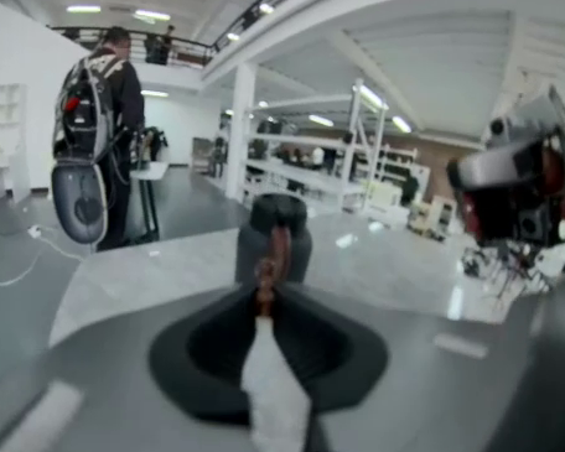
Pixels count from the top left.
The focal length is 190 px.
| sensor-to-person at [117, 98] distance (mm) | 549 |
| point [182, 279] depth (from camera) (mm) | 375 |
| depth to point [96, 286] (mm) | 277 |
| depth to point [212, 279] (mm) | 398 |
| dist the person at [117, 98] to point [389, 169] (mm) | 6662 |
